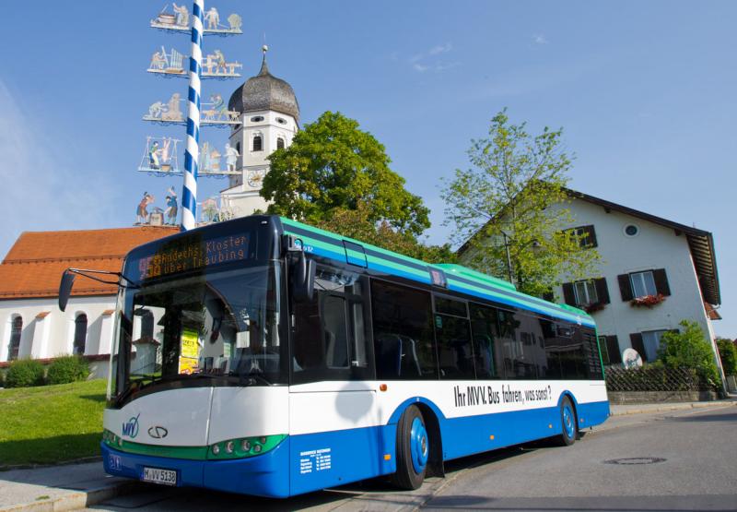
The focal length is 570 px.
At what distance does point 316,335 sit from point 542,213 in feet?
68.7

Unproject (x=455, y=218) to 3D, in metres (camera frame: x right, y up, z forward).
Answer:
(3.86, 1.68, 25.27)

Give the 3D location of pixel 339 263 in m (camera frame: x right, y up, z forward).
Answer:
(-0.33, -0.08, 6.46)

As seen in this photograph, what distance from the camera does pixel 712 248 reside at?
31.4m

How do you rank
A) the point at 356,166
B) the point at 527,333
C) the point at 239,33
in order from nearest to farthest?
the point at 527,333 < the point at 239,33 < the point at 356,166

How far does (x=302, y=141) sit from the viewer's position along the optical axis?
1179 inches

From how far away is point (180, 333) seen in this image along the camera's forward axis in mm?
5918

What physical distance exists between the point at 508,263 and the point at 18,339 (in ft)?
122

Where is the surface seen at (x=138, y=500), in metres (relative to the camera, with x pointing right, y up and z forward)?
(-2.68, -2.85, 6.65)

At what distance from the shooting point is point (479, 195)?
81.9 ft

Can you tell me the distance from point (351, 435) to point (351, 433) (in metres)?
0.03

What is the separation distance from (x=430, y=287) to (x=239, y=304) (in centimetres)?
324

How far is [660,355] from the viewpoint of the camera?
93.1ft

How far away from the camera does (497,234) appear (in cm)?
2459

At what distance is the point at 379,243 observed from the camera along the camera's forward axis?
21438 millimetres

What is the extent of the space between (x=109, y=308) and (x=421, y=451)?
3922cm

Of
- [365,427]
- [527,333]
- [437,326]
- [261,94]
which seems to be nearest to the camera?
[365,427]

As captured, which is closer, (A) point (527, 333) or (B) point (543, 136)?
(A) point (527, 333)

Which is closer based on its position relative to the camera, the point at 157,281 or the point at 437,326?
the point at 157,281

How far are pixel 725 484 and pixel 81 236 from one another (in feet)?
170

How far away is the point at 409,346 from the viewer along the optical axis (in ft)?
23.8

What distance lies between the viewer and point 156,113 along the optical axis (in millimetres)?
22422

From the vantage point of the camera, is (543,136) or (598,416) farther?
(543,136)
